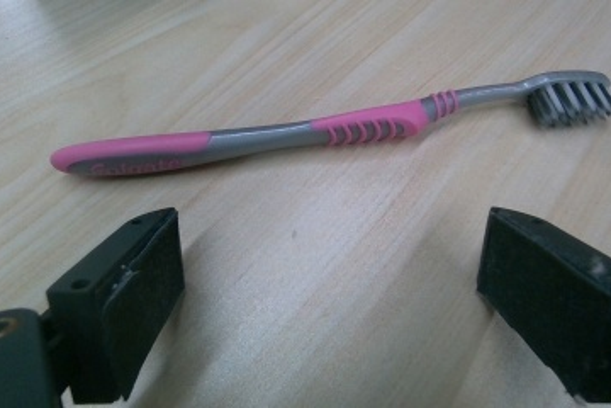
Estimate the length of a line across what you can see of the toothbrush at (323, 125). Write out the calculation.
Actual span ≈ 18.1 cm
Edge pixels: (51, 156), (607, 93)
Span in the image = √((607 - 51)² + (156 - 93)²) = 560 px
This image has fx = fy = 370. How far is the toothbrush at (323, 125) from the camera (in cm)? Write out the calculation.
Distance = focal length × actual span / span in the image = 370 × 18.1 / 560 = 12.0 cm
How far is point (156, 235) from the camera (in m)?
0.077
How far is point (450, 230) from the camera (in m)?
0.108
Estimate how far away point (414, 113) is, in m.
0.118
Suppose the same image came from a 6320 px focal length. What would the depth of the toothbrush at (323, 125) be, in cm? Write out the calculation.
Distance = focal length × actual span / span in the image = 6320 × 18.1 / 560 = 204.3 cm
